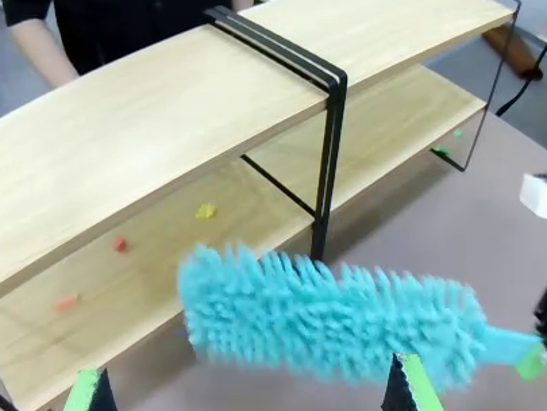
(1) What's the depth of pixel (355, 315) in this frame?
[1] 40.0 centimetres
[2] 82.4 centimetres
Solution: [1] 40.0 centimetres
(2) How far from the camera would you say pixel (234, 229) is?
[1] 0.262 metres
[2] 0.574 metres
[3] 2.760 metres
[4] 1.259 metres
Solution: [2] 0.574 metres
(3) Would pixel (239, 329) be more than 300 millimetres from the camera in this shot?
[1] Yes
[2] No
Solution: [1] Yes
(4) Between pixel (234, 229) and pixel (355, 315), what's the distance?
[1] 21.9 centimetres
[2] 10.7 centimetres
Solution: [1] 21.9 centimetres
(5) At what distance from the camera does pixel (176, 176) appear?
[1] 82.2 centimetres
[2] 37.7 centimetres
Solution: [2] 37.7 centimetres
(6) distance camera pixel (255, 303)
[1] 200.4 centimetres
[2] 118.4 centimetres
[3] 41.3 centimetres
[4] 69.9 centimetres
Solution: [3] 41.3 centimetres
